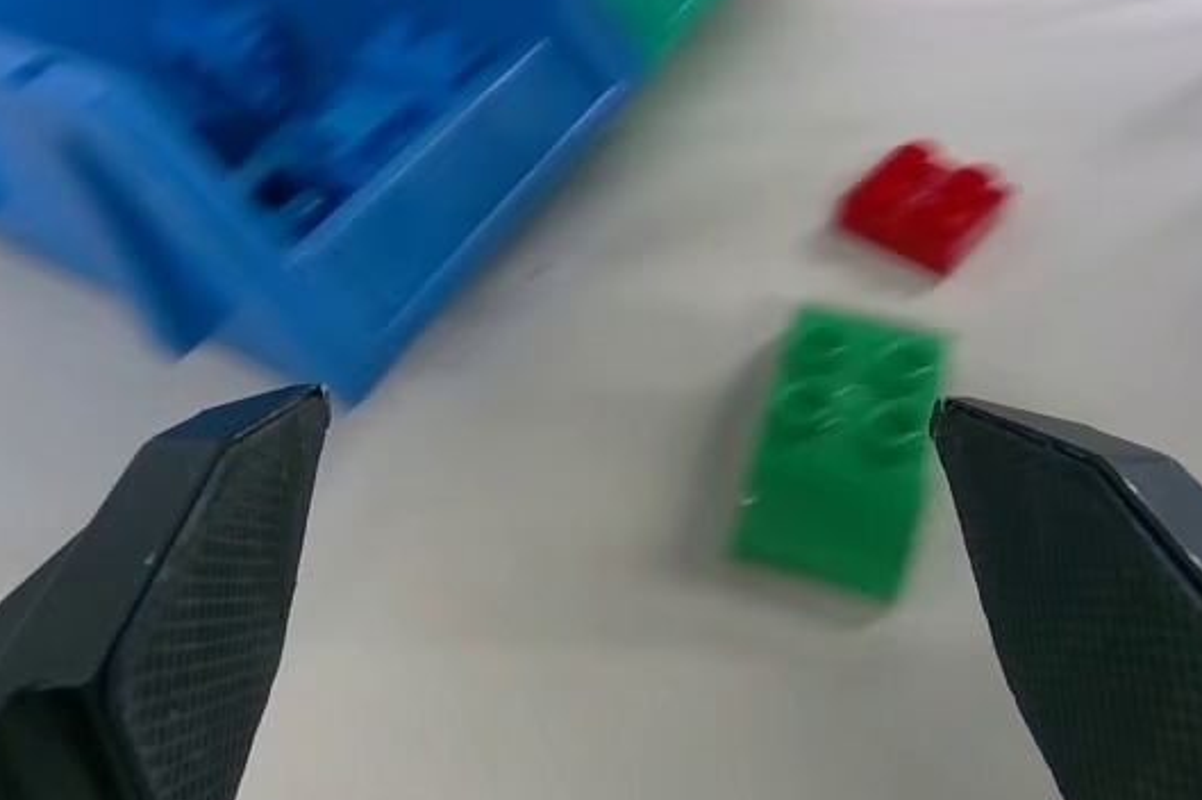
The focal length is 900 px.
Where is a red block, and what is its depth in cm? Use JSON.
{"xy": [921, 205], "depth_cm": 21.5}
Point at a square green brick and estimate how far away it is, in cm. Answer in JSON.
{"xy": [835, 482], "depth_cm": 16.0}
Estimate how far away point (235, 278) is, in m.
0.17
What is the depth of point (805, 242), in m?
0.23
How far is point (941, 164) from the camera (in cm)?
22.6
